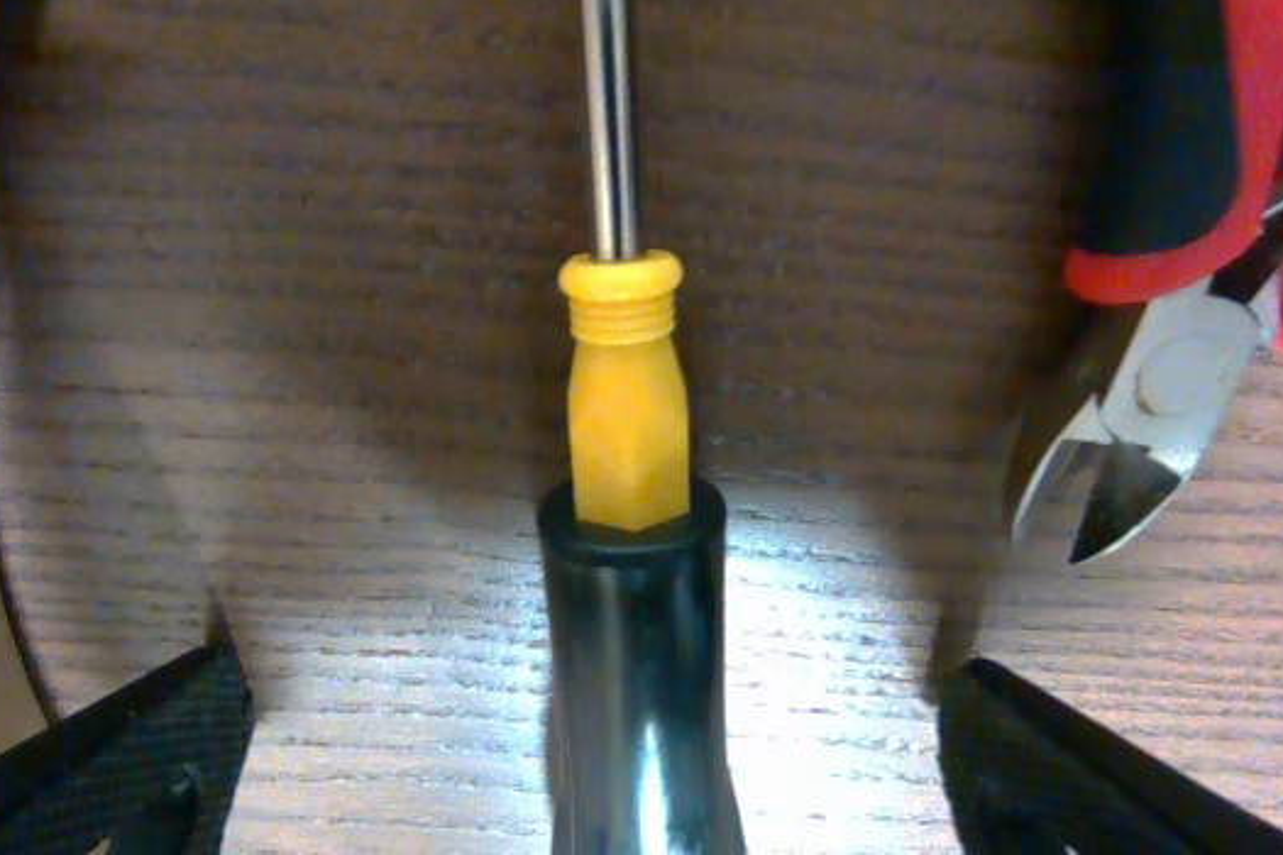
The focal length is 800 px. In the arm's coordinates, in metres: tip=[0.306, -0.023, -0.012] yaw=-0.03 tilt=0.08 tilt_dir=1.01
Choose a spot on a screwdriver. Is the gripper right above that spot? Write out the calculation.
Screwdriver: at (624, 416)
Where the gripper would land: (590, 697)
Gap right in the picture ≈ 0.003 m
Gap up in the picture ≈ 0.040 m
Picture right, in the arm's axes = (cos(yaw), sin(yaw)) = (cos(-0.03), sin(-0.03)) = (1.000, -0.030)
Picture up, in the arm's axes = (-sin(yaw), cos(yaw)) = (0.030, 1.000)
Move = gap right × picture right + gap up × picture up = 0.003 × (1.000, -0.030) + 0.040 × (0.030, 1.000) = (0.004, 0.040) m
Goal = tip + move = (0.306, -0.023) + (0.004, 0.040) = (0.310, 0.017) m
Length of the move = √(0.004² + 0.040²) = 0.040 m
Lined up (within 0.02 m)? 0.040 ≥ 0.02, so no
